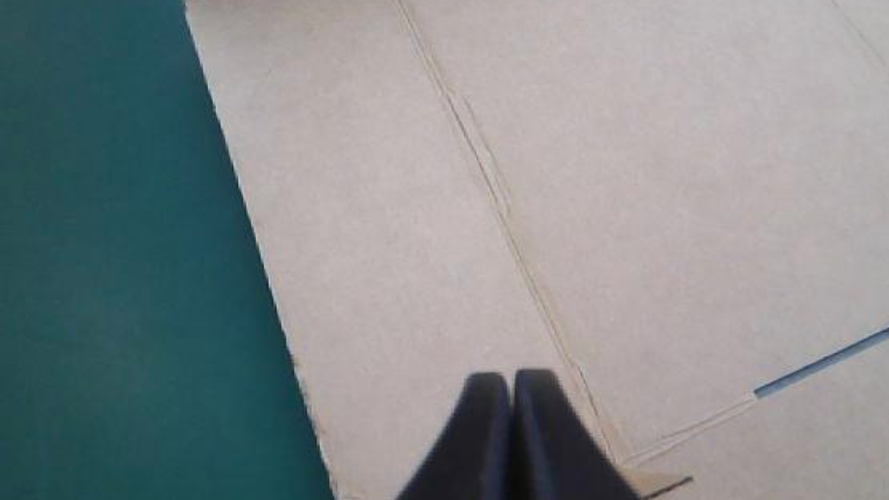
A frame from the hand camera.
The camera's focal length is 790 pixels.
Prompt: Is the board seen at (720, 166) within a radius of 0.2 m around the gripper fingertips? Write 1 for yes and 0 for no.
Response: 0

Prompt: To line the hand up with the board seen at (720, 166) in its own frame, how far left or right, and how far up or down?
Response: right 0.091 m, down 0.025 m

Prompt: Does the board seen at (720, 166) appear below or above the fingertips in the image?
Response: above

